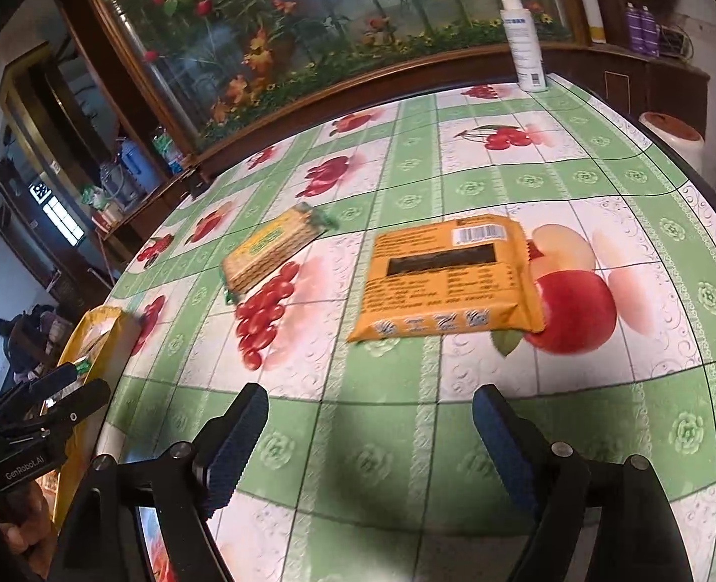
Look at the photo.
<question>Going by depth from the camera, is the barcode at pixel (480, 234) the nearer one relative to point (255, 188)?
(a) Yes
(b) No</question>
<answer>(a)</answer>
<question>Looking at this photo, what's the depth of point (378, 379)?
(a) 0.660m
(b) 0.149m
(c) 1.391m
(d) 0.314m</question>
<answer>(b)</answer>
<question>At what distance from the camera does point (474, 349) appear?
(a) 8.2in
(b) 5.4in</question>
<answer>(b)</answer>
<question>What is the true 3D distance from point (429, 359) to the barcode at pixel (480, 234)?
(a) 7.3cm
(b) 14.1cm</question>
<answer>(a)</answer>
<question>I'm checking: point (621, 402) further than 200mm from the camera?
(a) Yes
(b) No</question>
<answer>(b)</answer>
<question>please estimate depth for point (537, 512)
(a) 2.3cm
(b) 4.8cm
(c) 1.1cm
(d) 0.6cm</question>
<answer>(b)</answer>
